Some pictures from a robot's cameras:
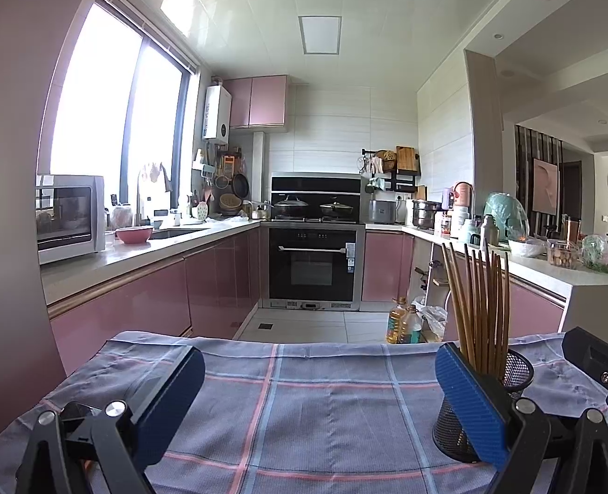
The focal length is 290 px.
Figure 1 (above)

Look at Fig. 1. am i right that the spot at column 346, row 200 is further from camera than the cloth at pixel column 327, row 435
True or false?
True

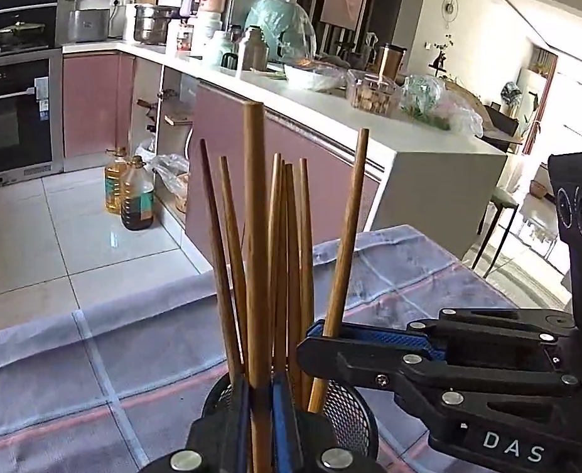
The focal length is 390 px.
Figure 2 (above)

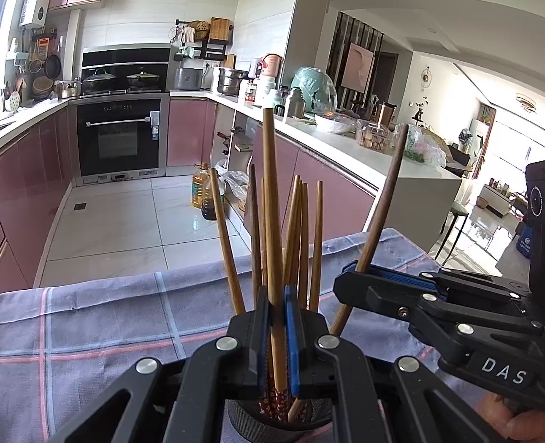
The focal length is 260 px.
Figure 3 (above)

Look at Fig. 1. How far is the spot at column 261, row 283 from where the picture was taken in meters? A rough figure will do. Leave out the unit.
2.6

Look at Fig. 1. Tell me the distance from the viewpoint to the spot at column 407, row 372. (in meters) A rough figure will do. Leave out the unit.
0.4

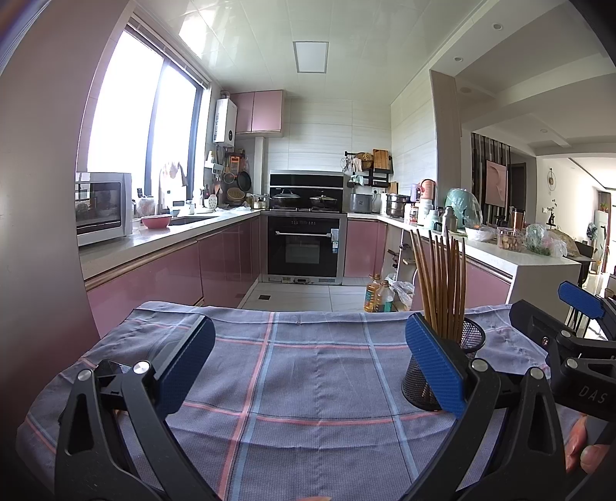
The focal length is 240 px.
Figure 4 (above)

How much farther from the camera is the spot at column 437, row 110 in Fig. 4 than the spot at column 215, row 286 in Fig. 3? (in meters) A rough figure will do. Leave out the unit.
1.2

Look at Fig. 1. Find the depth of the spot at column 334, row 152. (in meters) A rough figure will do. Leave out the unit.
2.9

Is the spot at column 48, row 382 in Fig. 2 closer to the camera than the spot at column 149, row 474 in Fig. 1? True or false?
False

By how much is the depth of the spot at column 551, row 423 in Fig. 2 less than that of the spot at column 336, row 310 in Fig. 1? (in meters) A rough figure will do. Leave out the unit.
2.4

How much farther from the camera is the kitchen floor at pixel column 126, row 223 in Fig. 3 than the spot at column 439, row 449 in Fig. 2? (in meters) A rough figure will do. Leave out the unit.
1.5

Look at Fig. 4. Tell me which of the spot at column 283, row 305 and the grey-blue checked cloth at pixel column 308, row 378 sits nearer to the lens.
grey-blue checked cloth at pixel column 308, row 378

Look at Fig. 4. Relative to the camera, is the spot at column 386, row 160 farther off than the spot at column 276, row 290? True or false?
True

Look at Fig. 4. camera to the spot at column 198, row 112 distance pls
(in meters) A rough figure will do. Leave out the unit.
2.0

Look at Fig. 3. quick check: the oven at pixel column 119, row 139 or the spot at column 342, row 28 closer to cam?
oven at pixel column 119, row 139

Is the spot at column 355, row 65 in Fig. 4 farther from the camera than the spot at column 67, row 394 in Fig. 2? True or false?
True

